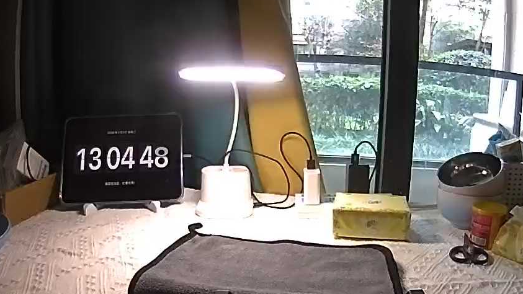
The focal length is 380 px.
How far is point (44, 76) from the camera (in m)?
0.649
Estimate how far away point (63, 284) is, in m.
0.391
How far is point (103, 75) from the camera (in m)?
0.683
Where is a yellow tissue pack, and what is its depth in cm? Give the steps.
Position in the image: (360, 215)
Endpoints: (332, 214), (410, 218)
Span in the image = √((410 − 332)² + (218 − 214)²) = 78 px
Actual span ≈ 11.9 cm
Distance = focal length × actual span ÷ span in the image = 380 × 11.9 ÷ 78 = 58.0 cm
